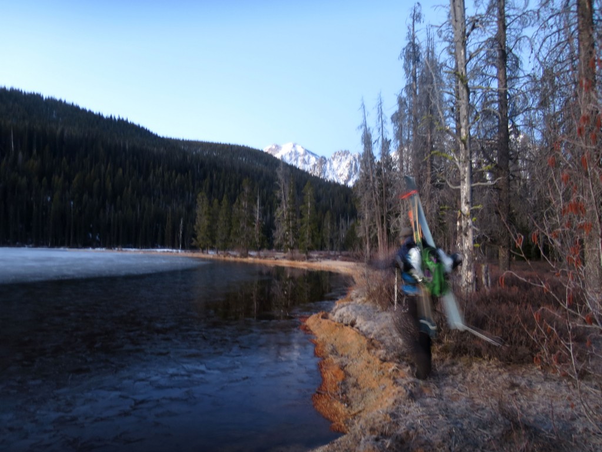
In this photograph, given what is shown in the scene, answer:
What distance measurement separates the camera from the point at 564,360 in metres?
6.08

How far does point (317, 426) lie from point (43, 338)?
8618mm

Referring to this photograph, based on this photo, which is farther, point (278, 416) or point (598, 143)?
point (278, 416)

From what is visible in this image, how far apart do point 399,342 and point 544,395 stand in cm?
312

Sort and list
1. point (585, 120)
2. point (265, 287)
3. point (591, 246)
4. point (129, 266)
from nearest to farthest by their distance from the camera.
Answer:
point (585, 120) < point (591, 246) < point (265, 287) < point (129, 266)

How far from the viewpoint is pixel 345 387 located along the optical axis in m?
7.64

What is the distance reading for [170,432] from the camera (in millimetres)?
6223

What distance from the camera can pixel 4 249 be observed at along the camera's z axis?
74625 mm

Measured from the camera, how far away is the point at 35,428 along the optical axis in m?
6.28

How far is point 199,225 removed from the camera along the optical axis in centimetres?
7450

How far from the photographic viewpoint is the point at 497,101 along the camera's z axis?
9.73 metres

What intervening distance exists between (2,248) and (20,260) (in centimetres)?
4275

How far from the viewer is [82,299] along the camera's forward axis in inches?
727

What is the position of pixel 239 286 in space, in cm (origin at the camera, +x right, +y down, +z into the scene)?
(-351, 344, 2516)

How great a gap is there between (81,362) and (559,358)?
9019 millimetres

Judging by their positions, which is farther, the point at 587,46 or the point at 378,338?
the point at 378,338

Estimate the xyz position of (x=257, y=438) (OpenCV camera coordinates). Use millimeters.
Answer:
(-591, 2862, 5949)

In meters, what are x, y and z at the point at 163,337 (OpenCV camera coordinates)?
(-3.75, 3.03, 11.97)

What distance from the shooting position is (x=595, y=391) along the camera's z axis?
3.96 meters

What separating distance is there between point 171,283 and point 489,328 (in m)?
21.6

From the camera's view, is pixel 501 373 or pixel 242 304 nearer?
pixel 501 373

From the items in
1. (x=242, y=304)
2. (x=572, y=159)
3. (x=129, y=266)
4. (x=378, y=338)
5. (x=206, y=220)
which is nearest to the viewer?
(x=572, y=159)

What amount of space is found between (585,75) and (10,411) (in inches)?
348
